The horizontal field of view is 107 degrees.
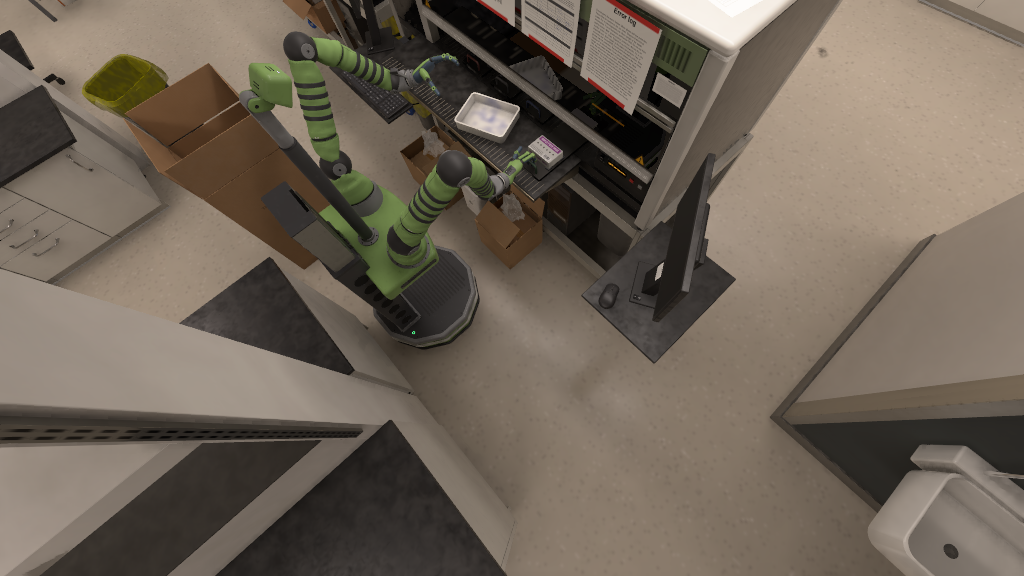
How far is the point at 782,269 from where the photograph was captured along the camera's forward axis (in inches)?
96.38

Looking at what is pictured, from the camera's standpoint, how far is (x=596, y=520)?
203.3 centimetres

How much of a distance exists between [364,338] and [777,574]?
2426mm

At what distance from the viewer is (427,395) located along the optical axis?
232.7 cm

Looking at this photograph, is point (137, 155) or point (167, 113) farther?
point (137, 155)

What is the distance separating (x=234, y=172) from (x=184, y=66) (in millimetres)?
2759

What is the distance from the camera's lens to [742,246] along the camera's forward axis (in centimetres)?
252.3

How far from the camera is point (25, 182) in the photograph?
227.6 cm

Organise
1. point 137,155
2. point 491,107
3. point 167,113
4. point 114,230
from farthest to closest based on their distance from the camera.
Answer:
1. point 137,155
2. point 114,230
3. point 167,113
4. point 491,107

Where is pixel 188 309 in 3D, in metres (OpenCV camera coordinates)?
(-2.231, 0.148, 2.651)

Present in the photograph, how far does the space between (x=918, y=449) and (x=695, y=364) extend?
3.181 ft

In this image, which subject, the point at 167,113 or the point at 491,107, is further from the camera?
the point at 167,113

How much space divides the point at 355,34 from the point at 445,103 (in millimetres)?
1801

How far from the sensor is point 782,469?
2.055 m

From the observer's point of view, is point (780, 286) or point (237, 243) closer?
point (780, 286)

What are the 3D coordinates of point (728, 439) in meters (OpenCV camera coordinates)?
(1.197, 0.837, 2.125)

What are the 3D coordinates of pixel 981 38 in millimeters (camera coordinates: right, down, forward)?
(3658, -1944, 2995)

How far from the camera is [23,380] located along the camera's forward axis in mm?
452

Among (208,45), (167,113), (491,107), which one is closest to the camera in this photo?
(491,107)

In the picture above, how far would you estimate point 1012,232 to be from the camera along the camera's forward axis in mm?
1710

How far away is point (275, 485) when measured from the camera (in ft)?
3.629

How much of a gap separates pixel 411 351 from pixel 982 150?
13.483 feet

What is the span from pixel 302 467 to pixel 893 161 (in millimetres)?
3876
